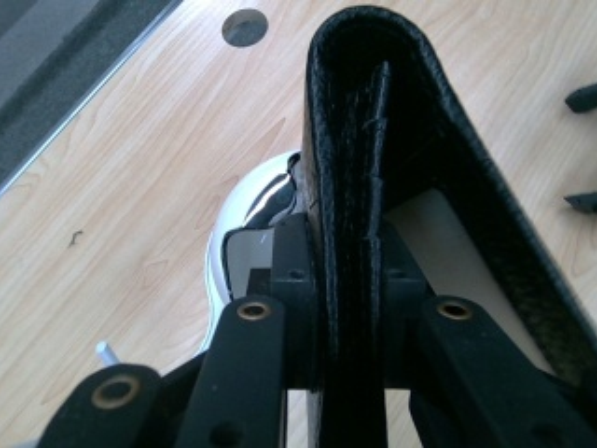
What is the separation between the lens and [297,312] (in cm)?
8.0

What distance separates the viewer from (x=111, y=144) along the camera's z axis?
398 mm

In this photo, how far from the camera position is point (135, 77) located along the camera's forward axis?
1.371 ft

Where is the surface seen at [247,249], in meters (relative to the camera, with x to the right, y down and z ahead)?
(-0.030, 0.015, 0.233)

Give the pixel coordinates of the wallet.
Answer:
(379, 140)

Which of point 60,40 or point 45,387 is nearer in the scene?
point 45,387

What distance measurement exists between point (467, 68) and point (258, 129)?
0.665 ft

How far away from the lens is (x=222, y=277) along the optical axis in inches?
9.50

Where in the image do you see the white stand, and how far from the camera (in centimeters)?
(217, 247), 24.4 centimeters

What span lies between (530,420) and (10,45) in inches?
63.57

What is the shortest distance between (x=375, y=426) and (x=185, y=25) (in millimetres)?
454

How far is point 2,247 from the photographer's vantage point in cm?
37.8

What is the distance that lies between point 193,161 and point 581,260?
1.109ft

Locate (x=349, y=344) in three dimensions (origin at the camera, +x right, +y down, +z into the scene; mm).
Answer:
(10, 24, 80)

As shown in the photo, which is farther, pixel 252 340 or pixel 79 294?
pixel 79 294

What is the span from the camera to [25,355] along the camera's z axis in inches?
13.61

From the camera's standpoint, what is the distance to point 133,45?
1183 mm

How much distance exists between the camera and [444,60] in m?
0.382
